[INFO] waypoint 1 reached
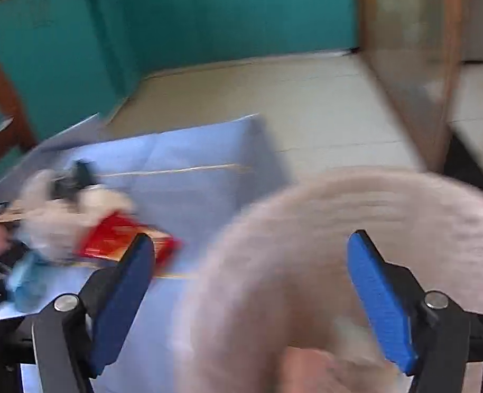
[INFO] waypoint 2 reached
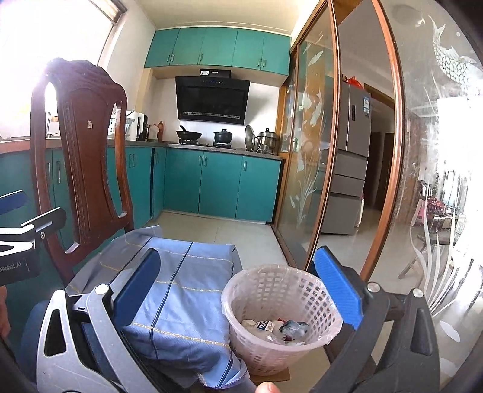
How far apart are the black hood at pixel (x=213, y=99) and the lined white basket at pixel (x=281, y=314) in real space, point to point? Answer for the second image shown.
2268 mm.
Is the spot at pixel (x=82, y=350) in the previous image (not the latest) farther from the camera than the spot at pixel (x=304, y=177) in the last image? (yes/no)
No.
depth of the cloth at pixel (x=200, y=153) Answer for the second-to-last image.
429 mm.
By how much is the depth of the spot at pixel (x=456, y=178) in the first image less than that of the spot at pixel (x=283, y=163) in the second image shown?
1137 mm.
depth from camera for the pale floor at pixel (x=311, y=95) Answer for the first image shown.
1391 mm.
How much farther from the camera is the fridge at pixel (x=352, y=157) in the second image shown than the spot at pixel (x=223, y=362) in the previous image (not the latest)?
1578 mm.
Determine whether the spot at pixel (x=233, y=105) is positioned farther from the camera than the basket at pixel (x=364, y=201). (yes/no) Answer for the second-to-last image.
Yes.
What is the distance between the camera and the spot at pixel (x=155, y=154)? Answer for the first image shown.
449 mm.
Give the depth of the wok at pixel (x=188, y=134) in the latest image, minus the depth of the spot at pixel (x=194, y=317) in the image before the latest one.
1822 mm.
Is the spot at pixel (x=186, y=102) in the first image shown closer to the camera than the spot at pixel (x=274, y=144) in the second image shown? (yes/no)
Yes.
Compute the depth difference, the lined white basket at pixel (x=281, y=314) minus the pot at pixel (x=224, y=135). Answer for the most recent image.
-1643 mm.
